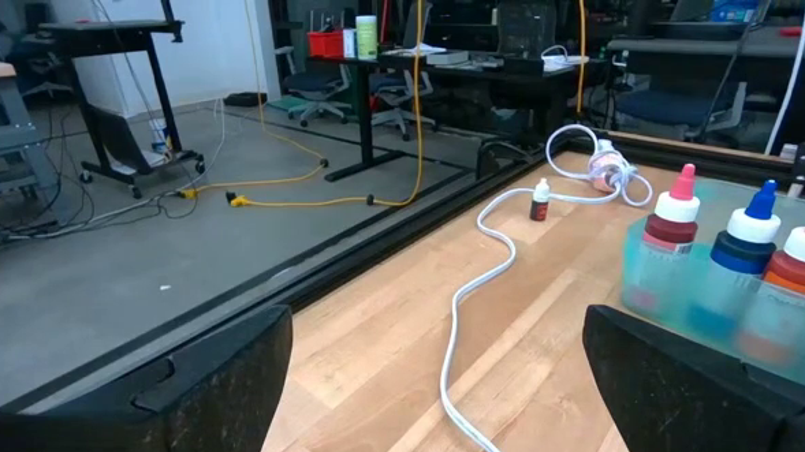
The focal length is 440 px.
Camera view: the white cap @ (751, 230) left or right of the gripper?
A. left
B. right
B.
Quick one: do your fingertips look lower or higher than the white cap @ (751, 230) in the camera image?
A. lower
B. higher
A.
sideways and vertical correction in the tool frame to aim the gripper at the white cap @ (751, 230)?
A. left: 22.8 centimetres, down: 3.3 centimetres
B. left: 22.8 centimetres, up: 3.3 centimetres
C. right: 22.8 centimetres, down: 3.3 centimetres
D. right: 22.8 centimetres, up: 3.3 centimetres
C.
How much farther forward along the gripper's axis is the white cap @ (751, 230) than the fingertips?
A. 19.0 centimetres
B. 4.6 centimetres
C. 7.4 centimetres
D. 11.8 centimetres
A.
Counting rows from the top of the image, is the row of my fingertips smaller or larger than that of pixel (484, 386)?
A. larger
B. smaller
B.
